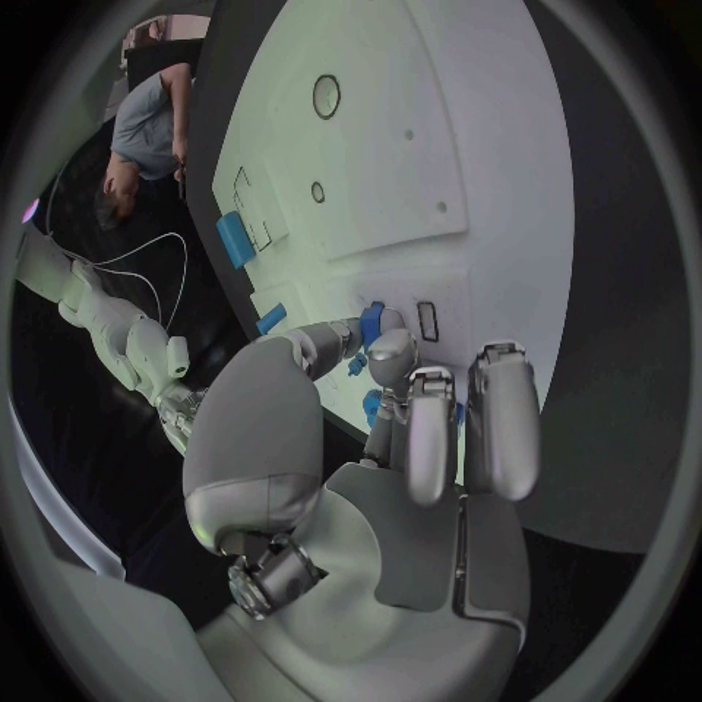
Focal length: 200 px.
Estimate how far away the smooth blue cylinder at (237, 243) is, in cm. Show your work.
Actual size ≈ 5.7 cm
Opposite edges: (225, 214), (245, 262)
Apparent size = √((245 − 225)² + (262 − 214)²) = 52 px
Depth = focal length × actual size / apparent size = 200 × 5.7 / 52 = 21.9 cm
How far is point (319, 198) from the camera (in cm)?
12.1
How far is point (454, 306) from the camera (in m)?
0.10
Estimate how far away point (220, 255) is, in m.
0.36
